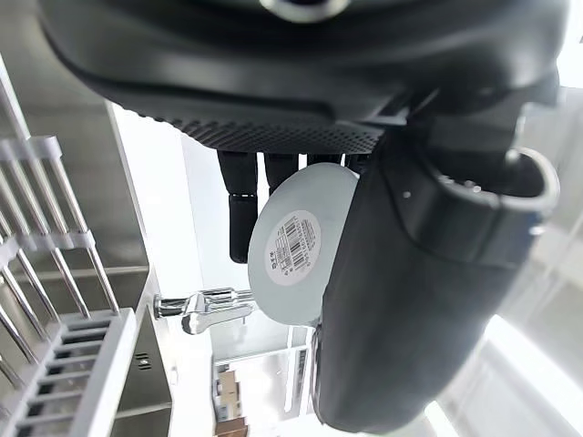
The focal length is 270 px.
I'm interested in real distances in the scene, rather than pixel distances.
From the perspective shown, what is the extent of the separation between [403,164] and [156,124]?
0.614 meters

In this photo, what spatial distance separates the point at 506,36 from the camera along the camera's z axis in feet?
0.125

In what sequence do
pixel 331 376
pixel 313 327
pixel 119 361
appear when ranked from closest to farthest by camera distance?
pixel 331 376
pixel 313 327
pixel 119 361

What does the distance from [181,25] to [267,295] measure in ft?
0.298

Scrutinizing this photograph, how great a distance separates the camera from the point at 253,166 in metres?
0.134

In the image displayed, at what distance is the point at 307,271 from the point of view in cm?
9.9

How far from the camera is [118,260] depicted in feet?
1.369

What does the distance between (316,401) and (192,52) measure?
0.086m

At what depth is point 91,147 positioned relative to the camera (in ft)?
1.103

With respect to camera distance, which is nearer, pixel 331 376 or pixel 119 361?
pixel 331 376

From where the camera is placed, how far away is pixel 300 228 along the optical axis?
0.346 feet

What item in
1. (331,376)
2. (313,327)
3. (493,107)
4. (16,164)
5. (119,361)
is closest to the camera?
(493,107)

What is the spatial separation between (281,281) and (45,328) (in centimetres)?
34.2

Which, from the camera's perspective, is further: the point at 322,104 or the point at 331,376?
the point at 331,376

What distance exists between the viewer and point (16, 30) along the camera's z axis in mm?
260

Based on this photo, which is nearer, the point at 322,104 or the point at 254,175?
the point at 322,104

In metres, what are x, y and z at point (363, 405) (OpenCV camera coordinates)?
(0.014, 0.042, 0.065)

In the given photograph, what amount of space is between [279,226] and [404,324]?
71 mm

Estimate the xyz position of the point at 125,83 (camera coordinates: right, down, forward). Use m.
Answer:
(-0.029, -0.024, 0.044)

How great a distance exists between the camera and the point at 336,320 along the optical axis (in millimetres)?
63

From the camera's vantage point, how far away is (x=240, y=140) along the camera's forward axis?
8.8 centimetres

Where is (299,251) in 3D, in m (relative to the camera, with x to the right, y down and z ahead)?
(-0.002, 0.007, 0.103)

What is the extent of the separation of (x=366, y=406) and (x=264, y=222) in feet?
0.261
